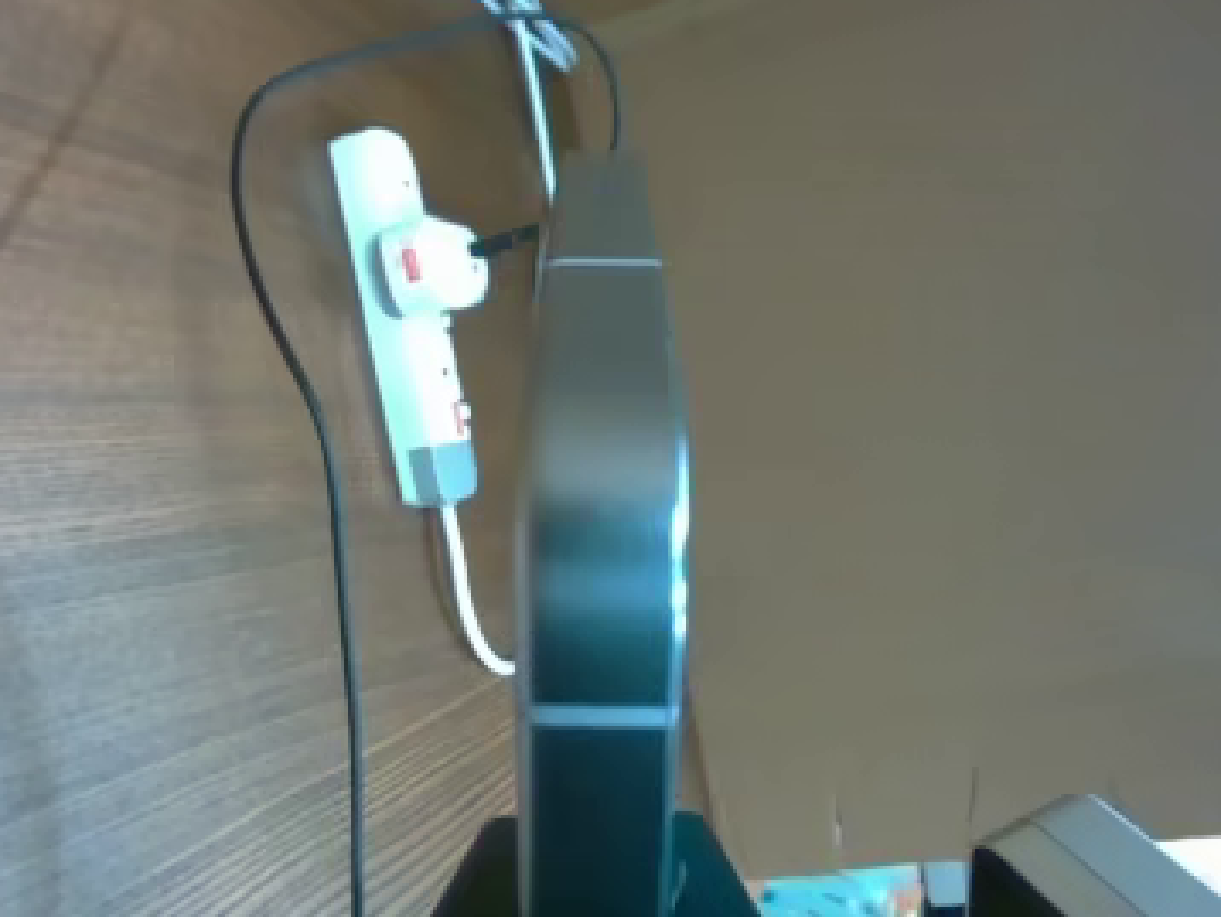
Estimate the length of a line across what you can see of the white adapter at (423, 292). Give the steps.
True size: about 20.0 cm
Edges: (392, 135), (465, 496)
Size in the image = sqrt((465 - 392)^2 + (496 - 135)^2) = 368 px
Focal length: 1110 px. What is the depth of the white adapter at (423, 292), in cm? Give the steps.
Depth = focal length * true size / size in the image = 1110 * 20.0 / 368 = 60.3 cm
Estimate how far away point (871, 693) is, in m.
0.957
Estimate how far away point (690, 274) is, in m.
0.973
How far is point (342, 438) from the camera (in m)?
0.554
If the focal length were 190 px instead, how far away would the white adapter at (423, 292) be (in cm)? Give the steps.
Depth = focal length * true size / size in the image = 190 * 20.0 / 368 = 10.3 cm
